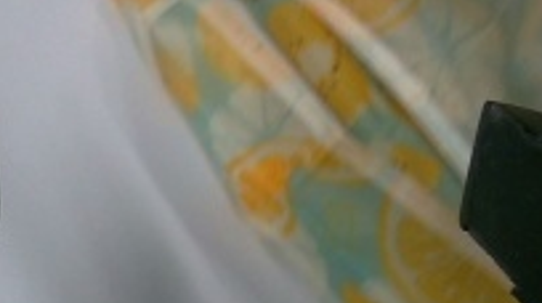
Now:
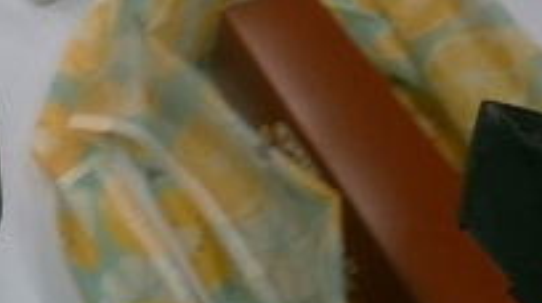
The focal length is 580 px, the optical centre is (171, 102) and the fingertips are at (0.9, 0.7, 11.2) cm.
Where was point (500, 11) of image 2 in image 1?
out of view
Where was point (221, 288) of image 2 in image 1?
[369, 112]
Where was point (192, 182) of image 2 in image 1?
out of view
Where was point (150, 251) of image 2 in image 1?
[268, 78]
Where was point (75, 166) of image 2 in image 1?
out of view
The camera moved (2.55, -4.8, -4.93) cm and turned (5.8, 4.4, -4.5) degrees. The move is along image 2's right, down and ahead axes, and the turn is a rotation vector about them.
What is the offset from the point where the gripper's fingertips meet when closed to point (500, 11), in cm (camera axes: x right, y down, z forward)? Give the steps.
In image 1: out of view, so can't triangulate
Depth ≈ 25.7 cm
Right of the camera = (x − centre x) × depth / focal length = (500 − 171) × 25.7 / 580 = 14.6 cm
Down from the camera = (y − centre y) × depth / focal length = (11 − 102) × 25.7 / 580 = -4.0 cm
Offset = (right, down, depth) − fingertips = (14.6, -4.0, 25.7) − (0.9, 0.7, 11.2) = (13.7, -4.7, 14.5) cm
Would closing now pinch that exact spot? no
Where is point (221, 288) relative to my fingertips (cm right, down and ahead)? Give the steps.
In image 1: (369, 112)
Lens distortion: small
Without the rotation = (369, 112) rotated by (-5.8, -4.4, 4.5) degrees = (318, 184)
Disparity in y = 184 − 288 = -104 px
Pixels from centre = 184 − 102 = 82 px
Depth = (focal length × move down − pixels from centre × move ahead) / disparity = (580 × (-4.8) − 82 × (-4.93)) / (-104) = (-2784 − (-404.26)) / (-104) = -2379.74 / (-104) = 22.9 cm
Right of the camera = (x − centre x) × depth / focal length = (221 − 171) × 22.9 / 580 = 2.0 cm
Down from the camera = (y − centre y) × depth / focal length = (288 − 102) × 22.9 / 580 = 7.3 cm
Offset = (right, down, depth) − fingertips = (2.0, 7.3, 22.9) − (0.9, 0.7, 11.2) = (1.1, 6.6, 11.7) cm
Would closing now pinch that exact spot? no
